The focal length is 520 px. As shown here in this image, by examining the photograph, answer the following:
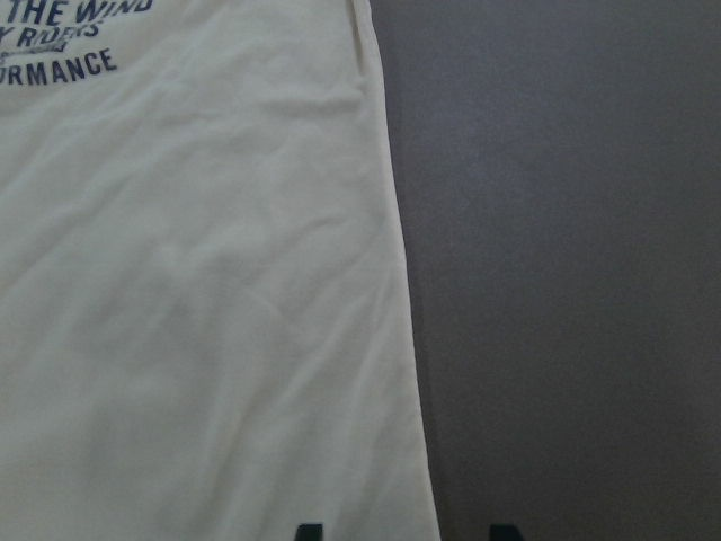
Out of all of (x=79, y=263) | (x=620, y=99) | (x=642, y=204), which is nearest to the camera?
(x=79, y=263)

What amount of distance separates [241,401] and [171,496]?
1.35 inches

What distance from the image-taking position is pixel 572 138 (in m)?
0.224

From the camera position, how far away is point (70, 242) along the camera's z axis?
0.194 m

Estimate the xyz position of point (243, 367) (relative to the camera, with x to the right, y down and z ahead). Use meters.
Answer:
(-0.040, 0.034, 0.177)

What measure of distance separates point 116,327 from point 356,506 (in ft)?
0.332

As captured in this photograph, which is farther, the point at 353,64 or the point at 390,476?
the point at 353,64

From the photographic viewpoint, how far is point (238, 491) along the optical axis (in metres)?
0.161

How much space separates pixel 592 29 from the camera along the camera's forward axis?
0.828 feet

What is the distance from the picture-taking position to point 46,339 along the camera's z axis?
179mm

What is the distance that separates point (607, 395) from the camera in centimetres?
17.8

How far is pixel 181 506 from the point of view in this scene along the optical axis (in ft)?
0.521

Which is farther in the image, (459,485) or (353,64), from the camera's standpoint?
(353,64)

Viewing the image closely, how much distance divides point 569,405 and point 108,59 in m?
0.237

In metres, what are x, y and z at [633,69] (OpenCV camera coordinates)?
(0.126, -0.093, 0.242)

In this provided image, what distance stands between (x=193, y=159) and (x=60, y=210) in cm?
5.3

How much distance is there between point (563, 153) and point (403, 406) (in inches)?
5.02

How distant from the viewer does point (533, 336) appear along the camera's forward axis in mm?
186

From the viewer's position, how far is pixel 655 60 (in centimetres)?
24.5

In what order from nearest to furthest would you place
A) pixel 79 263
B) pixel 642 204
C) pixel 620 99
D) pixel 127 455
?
pixel 127 455 → pixel 79 263 → pixel 642 204 → pixel 620 99

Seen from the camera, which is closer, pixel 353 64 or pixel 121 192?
pixel 121 192

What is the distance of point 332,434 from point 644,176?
16.4 cm

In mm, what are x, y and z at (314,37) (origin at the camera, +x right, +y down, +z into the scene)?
(-22, -109, 246)
